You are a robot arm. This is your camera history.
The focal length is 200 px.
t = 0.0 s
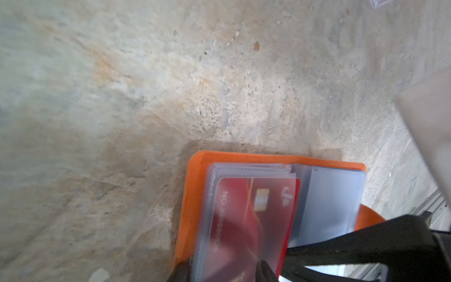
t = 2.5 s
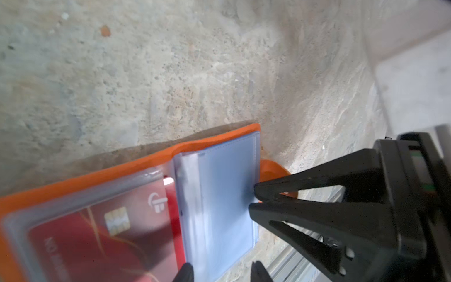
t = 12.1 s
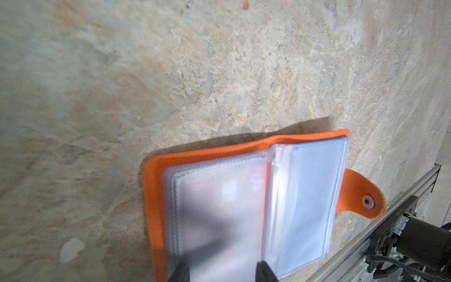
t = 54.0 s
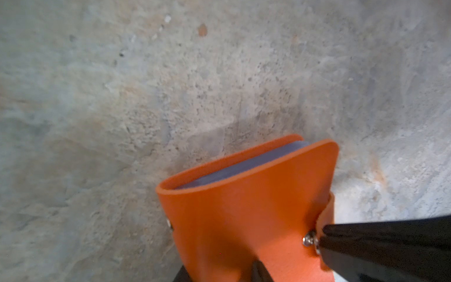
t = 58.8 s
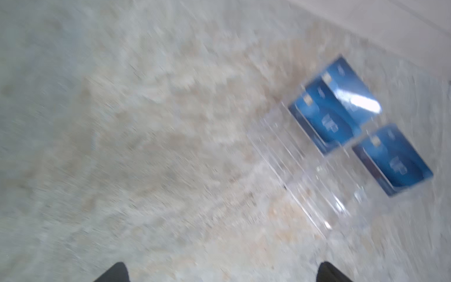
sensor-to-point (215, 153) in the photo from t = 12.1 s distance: 94mm
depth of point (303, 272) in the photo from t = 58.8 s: 267mm
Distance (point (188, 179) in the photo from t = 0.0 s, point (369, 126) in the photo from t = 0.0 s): 186mm
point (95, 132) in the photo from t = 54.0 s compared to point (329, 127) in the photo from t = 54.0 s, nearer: point (95, 132) in the photo from t = 54.0 s
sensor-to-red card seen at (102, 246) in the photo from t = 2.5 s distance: 77mm
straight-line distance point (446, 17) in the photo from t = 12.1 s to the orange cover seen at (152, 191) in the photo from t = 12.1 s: 398mm
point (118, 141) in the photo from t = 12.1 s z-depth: 73mm
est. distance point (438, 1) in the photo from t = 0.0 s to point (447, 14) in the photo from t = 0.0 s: 44mm
